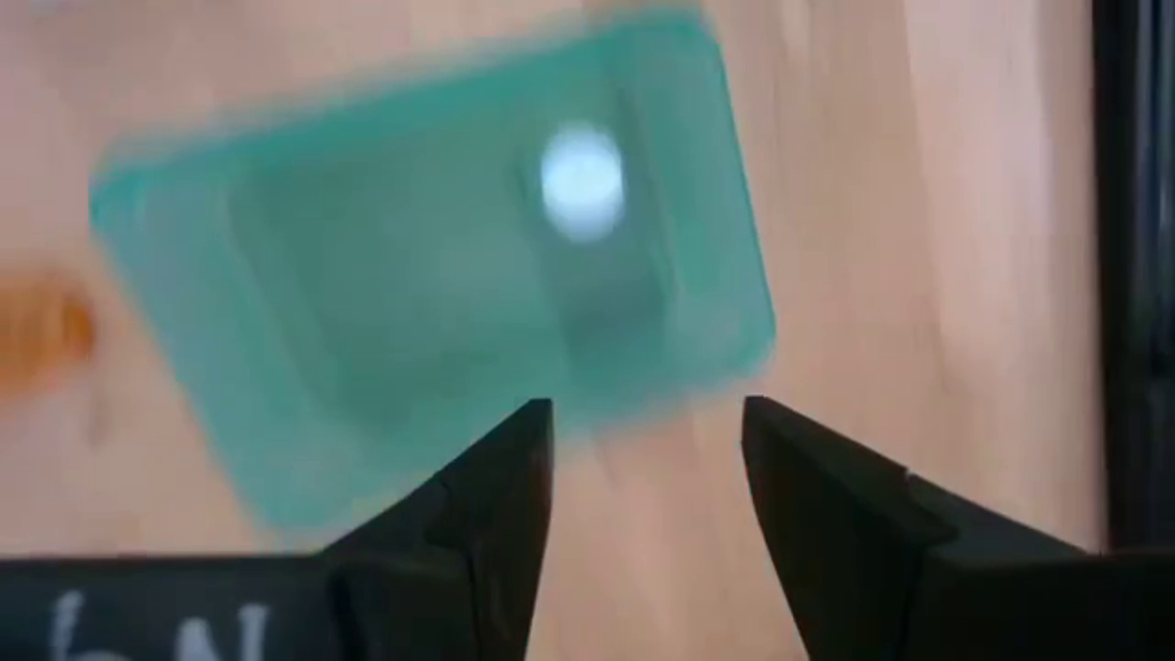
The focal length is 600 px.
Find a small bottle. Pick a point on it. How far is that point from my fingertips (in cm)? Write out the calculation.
Where the fingertips would meet: at (642, 434), depth ≈ 10.9 cm
Small bottle: at (46, 320), depth ≈ 20.3 cm
Forward = object depth - fingertip depth = 20.3 - 10.9 = 9.4 cm
Right of the fingertips ≈ -19.5 cm
Down from the fingertips ≈ -2.3 cm
Straight-line distance = √(forward² + right² + down²) = √(9.4² + (-19.5)² + (-2.3)²) = 21.8 cm
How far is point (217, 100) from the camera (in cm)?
20.4
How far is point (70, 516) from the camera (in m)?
0.231
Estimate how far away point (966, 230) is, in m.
0.292
